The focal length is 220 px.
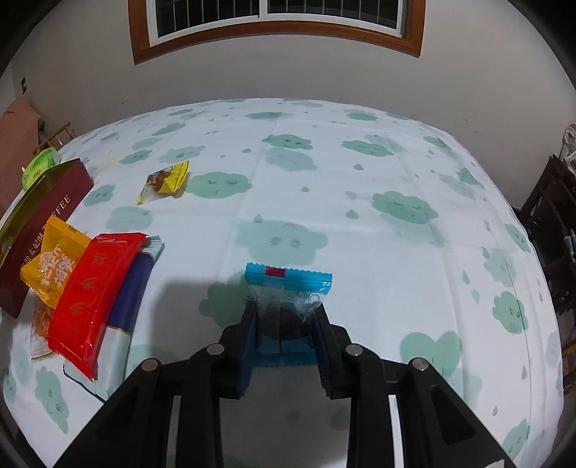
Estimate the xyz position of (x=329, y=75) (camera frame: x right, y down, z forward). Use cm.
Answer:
(21.9, -83.5, 80.3)

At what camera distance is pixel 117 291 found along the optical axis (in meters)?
0.11

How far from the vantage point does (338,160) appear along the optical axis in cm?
23.8

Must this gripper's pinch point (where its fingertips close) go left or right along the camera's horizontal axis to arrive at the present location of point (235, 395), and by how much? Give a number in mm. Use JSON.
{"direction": "left", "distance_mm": 18}

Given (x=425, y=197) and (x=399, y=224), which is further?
(x=425, y=197)

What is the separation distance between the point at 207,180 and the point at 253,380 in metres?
0.19

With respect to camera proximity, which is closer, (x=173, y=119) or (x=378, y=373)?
(x=378, y=373)

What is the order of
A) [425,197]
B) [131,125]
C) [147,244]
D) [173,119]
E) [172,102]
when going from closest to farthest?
[147,244] < [425,197] < [173,119] < [131,125] < [172,102]

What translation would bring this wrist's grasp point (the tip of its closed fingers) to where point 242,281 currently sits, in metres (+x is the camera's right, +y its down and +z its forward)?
(-0.028, -0.015, 0.013)

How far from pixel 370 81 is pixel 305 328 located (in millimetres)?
1171

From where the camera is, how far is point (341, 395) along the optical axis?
64mm

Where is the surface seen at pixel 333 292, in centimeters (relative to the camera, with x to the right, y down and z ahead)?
(3.2, 2.8, 13.7)

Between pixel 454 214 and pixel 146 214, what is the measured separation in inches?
12.65

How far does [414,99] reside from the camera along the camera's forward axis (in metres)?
0.79

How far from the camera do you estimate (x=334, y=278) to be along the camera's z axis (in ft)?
0.47

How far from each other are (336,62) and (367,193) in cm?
100.5

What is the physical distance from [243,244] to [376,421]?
139 millimetres

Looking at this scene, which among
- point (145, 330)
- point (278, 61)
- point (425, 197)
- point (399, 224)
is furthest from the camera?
point (278, 61)

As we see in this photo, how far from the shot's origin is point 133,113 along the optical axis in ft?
3.23

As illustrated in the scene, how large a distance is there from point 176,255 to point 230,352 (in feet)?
0.34

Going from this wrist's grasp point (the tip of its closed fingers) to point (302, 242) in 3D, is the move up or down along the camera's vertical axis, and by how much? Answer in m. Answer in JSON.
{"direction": "up", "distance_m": 0.041}

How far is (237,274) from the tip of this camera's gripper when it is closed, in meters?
0.04

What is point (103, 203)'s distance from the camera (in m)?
0.20

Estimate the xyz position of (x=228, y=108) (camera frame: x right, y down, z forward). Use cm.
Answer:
(-11.1, -28.4, 37.3)

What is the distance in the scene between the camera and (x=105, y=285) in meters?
0.10

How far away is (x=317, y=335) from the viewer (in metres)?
0.09

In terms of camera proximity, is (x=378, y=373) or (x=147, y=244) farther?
(x=147, y=244)
